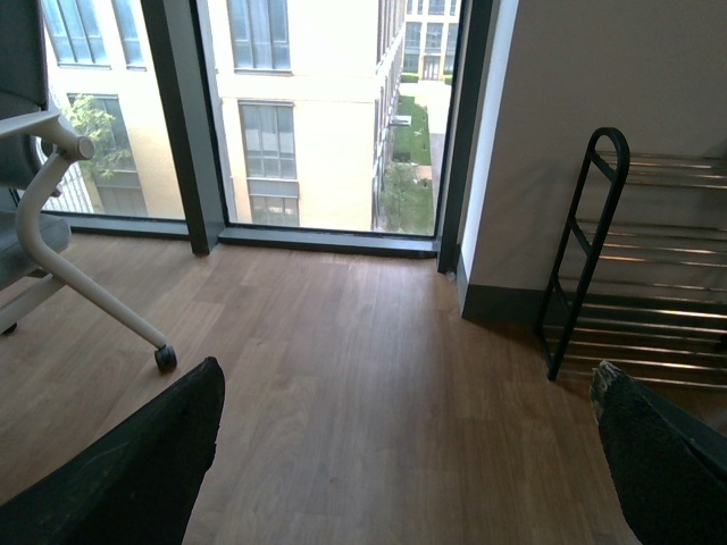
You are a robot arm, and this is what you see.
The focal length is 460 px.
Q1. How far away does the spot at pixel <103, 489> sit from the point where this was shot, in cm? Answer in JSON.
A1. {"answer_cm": 6.1}

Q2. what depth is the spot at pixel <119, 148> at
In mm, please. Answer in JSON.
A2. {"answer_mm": 1372}

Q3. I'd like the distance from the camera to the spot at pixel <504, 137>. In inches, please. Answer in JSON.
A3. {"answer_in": 33.0}

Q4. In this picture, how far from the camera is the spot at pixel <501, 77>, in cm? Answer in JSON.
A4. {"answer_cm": 80.2}

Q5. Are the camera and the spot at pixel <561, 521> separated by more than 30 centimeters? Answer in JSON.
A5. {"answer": true}

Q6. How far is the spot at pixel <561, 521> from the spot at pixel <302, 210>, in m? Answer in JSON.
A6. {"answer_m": 1.082}

